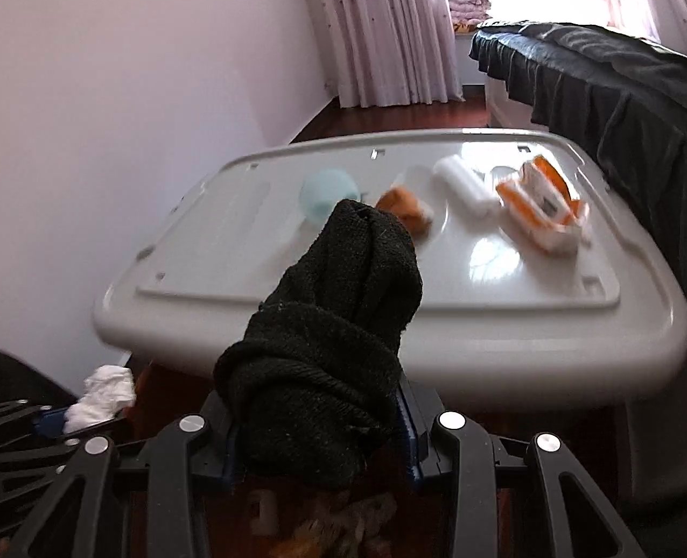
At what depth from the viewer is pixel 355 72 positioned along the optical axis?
184.9cm

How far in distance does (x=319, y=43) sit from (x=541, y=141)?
1930mm

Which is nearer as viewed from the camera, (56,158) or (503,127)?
(56,158)

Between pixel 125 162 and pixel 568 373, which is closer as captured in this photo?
pixel 568 373

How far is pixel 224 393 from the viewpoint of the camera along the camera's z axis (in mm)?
85

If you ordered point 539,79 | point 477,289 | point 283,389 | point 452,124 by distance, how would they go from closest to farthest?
point 283,389, point 477,289, point 539,79, point 452,124

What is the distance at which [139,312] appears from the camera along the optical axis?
1.020 ft

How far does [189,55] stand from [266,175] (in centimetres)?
65.8

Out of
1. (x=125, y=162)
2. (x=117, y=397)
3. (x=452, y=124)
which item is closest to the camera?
(x=117, y=397)

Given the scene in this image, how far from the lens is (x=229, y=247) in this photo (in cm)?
37.0

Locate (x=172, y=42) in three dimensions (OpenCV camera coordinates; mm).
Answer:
(-481, -687, 674)

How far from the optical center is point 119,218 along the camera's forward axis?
2.039 ft

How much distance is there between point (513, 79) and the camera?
2.279 feet

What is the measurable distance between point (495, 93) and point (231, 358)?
1.50m

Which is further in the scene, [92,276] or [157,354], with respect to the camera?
[92,276]

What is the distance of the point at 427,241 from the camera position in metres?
0.31

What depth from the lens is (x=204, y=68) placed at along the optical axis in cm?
83.3

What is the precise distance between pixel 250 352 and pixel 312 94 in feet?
6.45

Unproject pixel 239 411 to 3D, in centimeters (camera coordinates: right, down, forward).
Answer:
(-2.7, 3.5, 7.9)

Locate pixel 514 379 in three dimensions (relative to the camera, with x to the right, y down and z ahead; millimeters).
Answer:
(109, 63, 183)

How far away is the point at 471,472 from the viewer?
0.06m

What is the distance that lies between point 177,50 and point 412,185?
0.85 m

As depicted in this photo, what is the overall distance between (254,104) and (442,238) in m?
1.15
